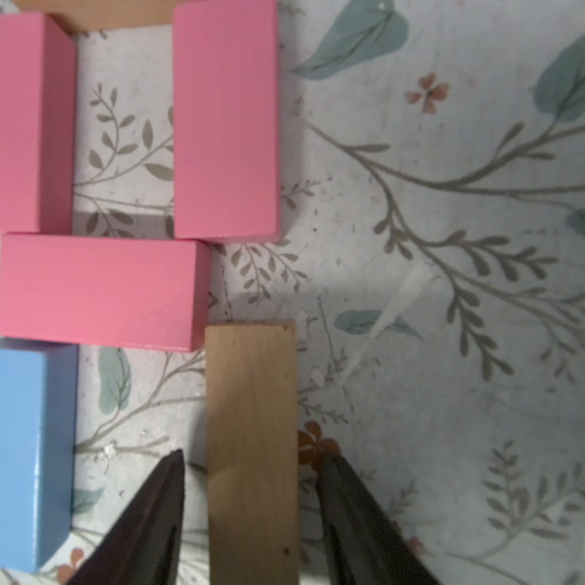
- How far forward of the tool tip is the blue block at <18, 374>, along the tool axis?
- 0.5 inches
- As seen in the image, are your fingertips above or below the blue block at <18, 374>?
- below
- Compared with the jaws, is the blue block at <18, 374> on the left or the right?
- left
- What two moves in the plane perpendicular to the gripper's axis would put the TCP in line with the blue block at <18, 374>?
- left 2.8 inches, then up 0.9 inches
